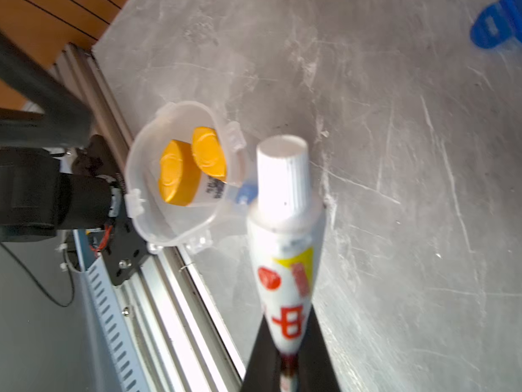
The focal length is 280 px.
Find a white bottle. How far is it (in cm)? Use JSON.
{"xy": [285, 271], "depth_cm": 6.2}
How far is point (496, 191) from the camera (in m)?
0.217
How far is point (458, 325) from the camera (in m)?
0.211
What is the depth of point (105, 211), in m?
0.358
